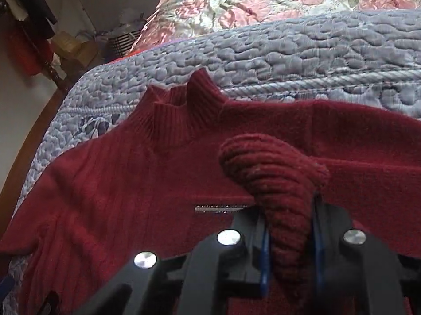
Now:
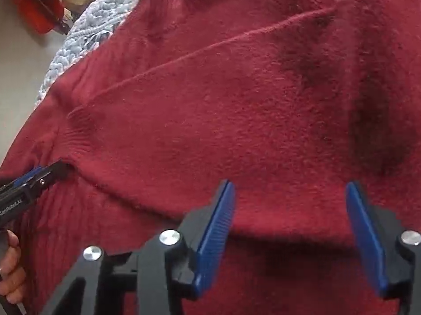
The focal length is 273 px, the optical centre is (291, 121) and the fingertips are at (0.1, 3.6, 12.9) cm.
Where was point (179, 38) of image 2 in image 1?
[188, 159]
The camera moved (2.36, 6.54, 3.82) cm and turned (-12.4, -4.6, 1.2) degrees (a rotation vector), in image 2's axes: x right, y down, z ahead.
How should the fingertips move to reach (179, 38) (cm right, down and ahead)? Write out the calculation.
Match in image 1: (188, 159)
Lens distortion: too large to triangulate
Depth ≈ 24.6 cm
Right of the camera ≈ -11.1 cm
Down from the camera ≈ -8.2 cm
Offset = (right, down, depth) - fingertips = (-11.1, -8.2, 24.6) - (0.1, 3.6, 12.9) = (-11.2, -11.8, 11.7) cm
Would closing now pinch that exact spot? no
